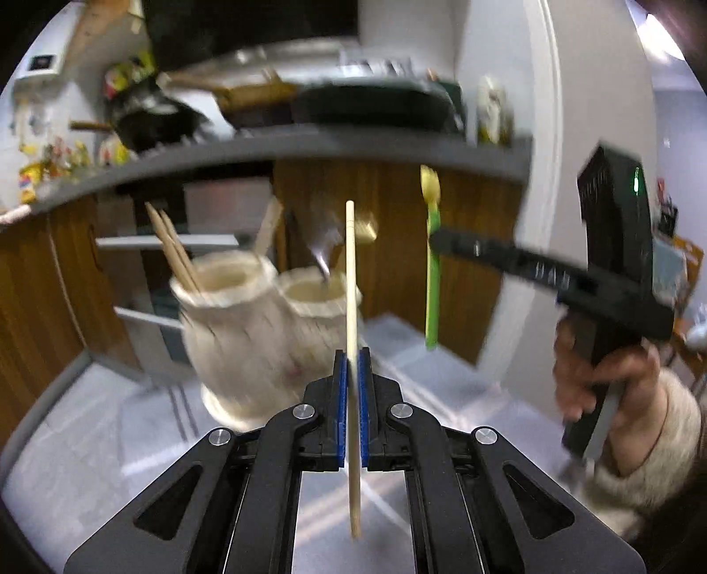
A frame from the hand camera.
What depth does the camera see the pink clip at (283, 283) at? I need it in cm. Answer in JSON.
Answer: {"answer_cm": null}
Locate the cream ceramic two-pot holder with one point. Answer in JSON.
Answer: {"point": [248, 335]}
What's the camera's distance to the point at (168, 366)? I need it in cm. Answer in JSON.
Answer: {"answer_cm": 69.6}
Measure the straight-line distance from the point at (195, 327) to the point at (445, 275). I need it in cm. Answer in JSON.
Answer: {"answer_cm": 41.6}
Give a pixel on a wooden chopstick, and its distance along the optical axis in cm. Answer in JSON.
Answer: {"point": [351, 282], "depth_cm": 14.7}
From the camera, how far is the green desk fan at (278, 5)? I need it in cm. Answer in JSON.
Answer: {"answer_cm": null}
